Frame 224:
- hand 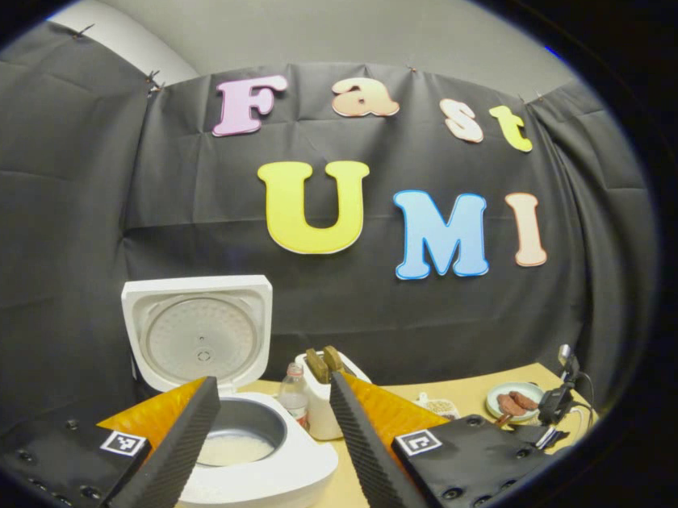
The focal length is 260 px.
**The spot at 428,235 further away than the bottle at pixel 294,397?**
yes

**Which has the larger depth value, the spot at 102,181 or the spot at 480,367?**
spot at 480,367

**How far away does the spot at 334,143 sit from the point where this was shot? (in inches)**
32.9

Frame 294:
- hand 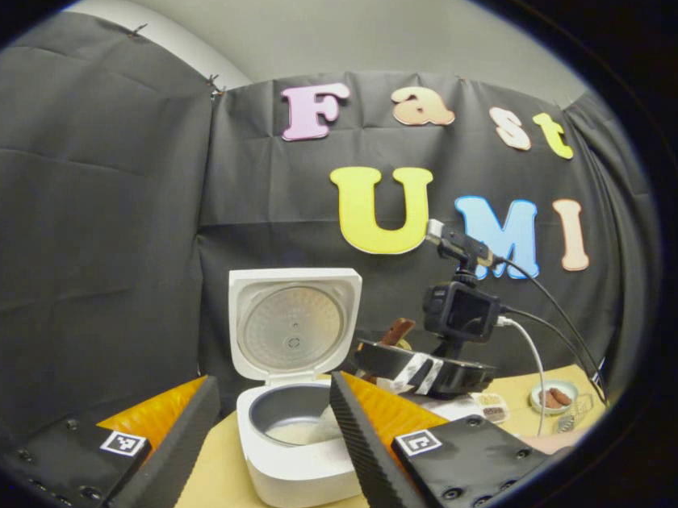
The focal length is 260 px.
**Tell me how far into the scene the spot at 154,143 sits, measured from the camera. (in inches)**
27.0

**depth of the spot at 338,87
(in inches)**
37.5

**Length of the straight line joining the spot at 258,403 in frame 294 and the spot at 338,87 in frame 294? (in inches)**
52.2

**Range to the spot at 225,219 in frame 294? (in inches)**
36.4

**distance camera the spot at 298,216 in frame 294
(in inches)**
36.0

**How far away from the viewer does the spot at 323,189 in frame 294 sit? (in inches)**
36.1

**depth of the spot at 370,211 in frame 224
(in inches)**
32.9

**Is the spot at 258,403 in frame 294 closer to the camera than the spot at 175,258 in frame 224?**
yes

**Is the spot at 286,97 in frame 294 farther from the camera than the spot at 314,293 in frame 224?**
yes

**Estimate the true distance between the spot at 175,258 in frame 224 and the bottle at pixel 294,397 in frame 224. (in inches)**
26.0

